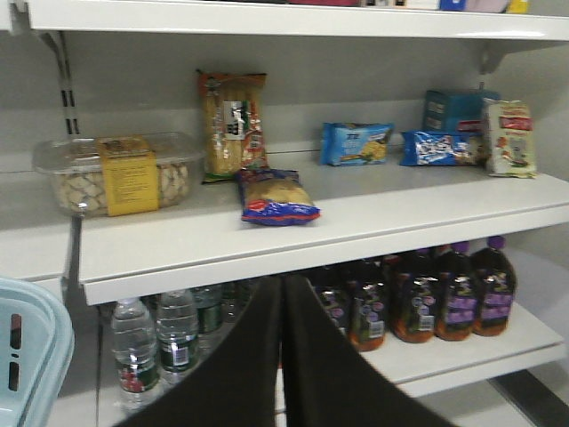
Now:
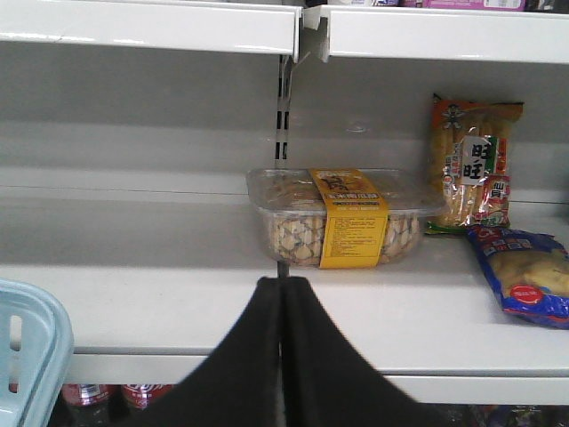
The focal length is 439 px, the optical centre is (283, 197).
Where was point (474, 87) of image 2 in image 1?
[228, 63]
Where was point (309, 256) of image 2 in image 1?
[98, 207]
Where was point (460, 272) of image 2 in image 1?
[226, 204]
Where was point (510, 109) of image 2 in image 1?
[255, 79]
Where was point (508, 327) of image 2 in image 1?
[248, 230]
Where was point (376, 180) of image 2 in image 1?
[153, 141]
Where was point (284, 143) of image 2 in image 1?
[74, 119]
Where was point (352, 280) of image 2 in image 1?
[136, 220]
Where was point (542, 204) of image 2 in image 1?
[299, 151]
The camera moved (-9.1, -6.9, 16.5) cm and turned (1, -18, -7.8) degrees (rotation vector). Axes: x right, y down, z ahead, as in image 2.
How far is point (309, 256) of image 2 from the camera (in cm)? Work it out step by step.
Match in image 1: (98, 207)
Lens distortion: small
With the camera's turn undone = (98, 207) rotated by (-1, 18, 7.8) degrees = (245, 199)
Shift in x = 245 - 309 = -64 px
Pixels from centre = 245 - 283 = -38 px
Depth = (focal length * move right - pixels from centre * move ahead) / shift = (439 * (-9.1) - (-38) * 16.5) / (-64) = (-3994.9 - (-627)) / (-64) = -3367.9 / (-64) = 52.6 cm
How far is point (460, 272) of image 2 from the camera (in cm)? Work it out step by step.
Match in image 1: (226, 204)
Lens distortion: small
With the camera's turn undone = (226, 204) rotated by (-1, 18, 7.8) degrees = (364, 213)
Shift in x = 364 - 460 = -96 px
Pixels from centre = 364 - 283 = 81 px
Depth = (focal length * move right - pixels from centre * move ahead) / shift = (439 * (-9.1) - 81 * 16.5) / (-96) = (-3994.9 - 1336.5) / (-96) = -5331.4 / (-96) = 55.5 cm
